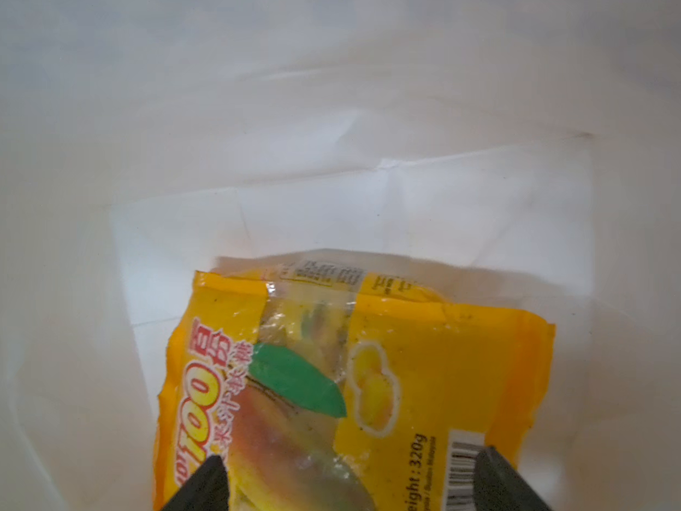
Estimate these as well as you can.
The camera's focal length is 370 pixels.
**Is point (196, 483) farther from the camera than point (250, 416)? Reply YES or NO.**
NO.

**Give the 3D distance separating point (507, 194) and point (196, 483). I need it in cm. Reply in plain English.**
It's about 13.8 cm.

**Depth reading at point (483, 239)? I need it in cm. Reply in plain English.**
14.9 cm, roughly.

